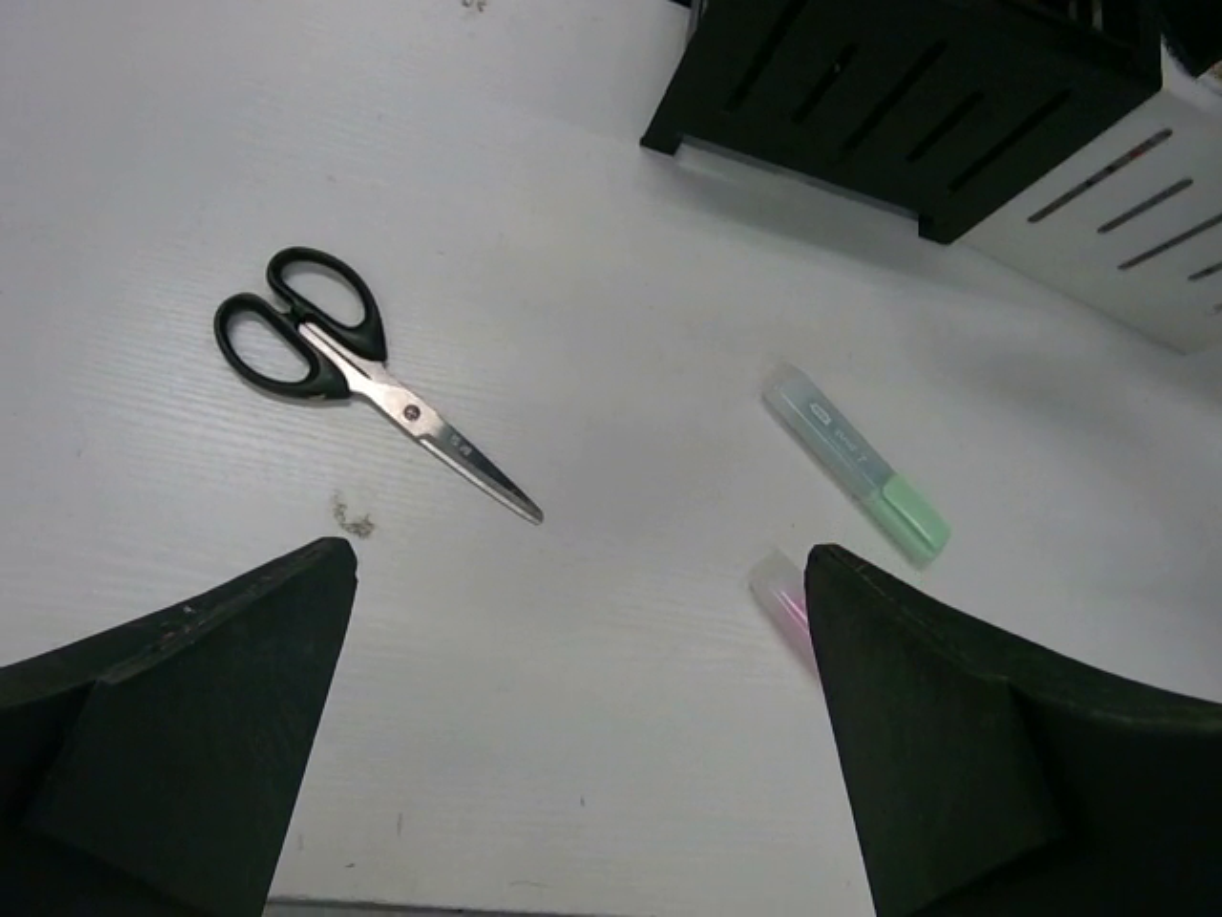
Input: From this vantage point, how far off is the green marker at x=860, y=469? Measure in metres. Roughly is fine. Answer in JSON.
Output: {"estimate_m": 0.36}
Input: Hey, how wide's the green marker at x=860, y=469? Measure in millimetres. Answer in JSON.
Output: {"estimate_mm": 24}
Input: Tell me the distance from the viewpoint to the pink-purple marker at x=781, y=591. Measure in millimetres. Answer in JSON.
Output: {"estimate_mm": 342}
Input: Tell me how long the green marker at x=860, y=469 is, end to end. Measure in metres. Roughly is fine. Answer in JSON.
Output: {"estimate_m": 0.12}
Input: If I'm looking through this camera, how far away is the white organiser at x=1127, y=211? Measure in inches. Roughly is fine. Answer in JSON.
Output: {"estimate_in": 14}
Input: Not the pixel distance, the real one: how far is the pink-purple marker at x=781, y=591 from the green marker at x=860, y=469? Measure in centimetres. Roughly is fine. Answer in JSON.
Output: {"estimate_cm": 7}
